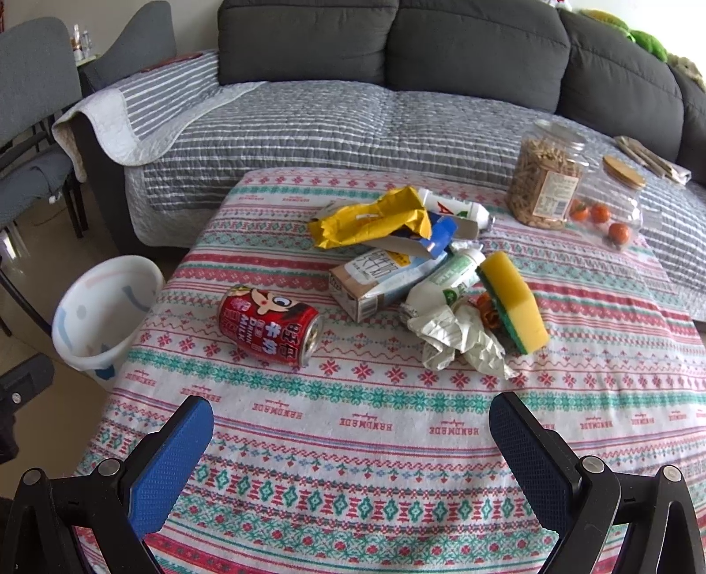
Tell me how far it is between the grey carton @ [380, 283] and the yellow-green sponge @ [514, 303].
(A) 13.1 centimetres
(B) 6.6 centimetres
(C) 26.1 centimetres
(A) 13.1 centimetres
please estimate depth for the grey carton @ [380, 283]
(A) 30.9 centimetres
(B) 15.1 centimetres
(A) 30.9 centimetres
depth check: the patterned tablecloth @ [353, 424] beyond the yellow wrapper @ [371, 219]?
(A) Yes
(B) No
(B) No
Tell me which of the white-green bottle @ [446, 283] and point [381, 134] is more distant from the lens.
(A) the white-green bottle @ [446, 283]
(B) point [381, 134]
(B) point [381, 134]
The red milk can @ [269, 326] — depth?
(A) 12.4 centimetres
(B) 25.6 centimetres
(B) 25.6 centimetres
